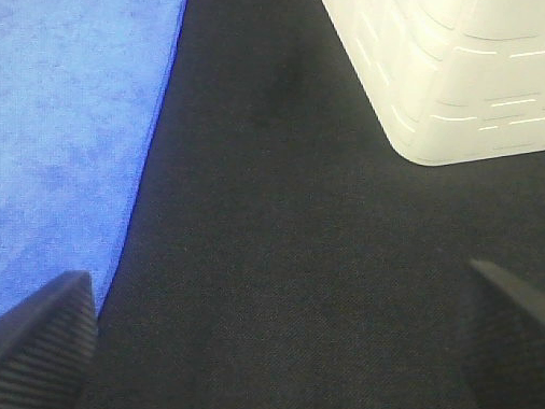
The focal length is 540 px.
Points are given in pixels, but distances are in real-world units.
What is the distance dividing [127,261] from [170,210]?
50mm

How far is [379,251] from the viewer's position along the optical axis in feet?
1.285

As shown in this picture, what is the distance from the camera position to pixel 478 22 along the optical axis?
0.991ft

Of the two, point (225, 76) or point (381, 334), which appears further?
point (225, 76)

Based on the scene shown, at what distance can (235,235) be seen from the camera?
397mm

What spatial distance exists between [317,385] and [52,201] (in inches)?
9.27

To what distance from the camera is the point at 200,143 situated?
448mm

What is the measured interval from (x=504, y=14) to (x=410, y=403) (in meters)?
0.231

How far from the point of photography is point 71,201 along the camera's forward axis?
41.1 centimetres

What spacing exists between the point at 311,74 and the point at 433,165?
5.73 inches

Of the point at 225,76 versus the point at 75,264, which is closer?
the point at 75,264

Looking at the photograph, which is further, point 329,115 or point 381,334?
point 329,115

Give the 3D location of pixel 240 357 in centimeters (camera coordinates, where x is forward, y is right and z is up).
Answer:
(34.6, -2.0, -9.5)

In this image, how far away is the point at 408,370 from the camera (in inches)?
13.53

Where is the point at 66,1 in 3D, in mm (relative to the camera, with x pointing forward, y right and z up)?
(556, -217, 213)

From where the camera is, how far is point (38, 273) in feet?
1.233

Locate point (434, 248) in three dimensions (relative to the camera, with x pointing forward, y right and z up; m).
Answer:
(0.394, 0.117, -0.031)

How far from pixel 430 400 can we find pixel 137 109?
1.057 ft

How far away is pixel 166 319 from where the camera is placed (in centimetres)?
35.9

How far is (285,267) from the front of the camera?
383 millimetres
